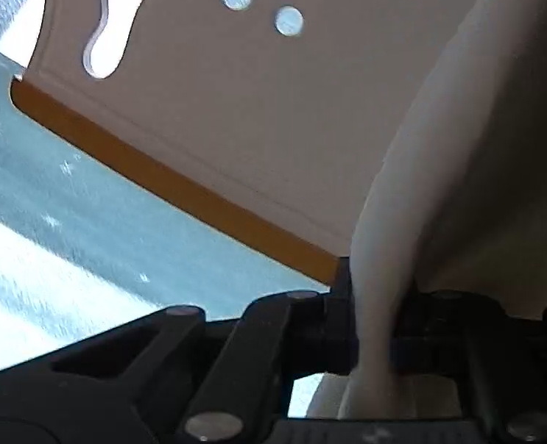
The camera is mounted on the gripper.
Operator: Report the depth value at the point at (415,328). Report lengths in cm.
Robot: 10.3 cm
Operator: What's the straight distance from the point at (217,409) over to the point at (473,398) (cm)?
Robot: 3.6 cm
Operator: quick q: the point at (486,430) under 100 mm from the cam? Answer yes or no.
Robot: Yes
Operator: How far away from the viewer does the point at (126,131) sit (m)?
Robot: 0.443 m
